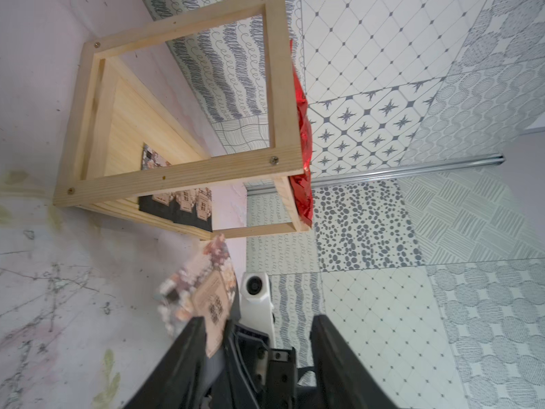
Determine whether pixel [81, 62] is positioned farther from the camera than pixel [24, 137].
Yes.

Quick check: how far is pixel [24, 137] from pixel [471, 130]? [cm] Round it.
104 centimetres.

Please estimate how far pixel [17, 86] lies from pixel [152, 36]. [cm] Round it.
12 centimetres.

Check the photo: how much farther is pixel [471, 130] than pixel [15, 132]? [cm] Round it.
59 centimetres.

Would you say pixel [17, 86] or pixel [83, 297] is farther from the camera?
Pixel [83, 297].

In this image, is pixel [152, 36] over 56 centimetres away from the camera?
No.

